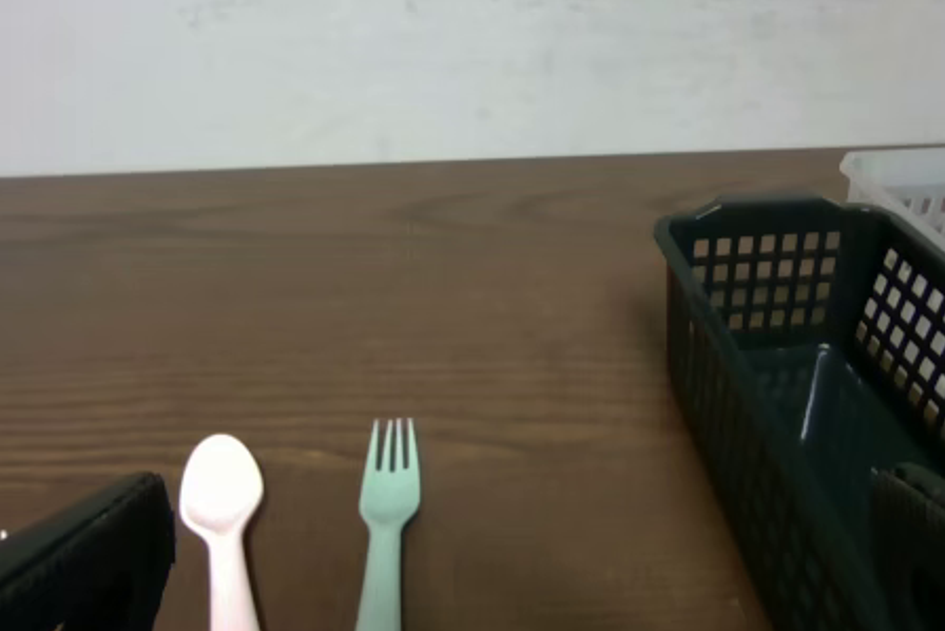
Q1. Find the left/right offset of the white spoon relative to the tips of the gripper.
A1. left 139 millimeters

Q2. Relative to the fingertips, is the black basket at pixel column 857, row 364 or the fork at pixel column 389, row 507 nearer?
A2. the fork

Q3. Would the hand remain short of the white spoon following a 100 millimeters forward move along its axis? Yes or no?
A3. yes

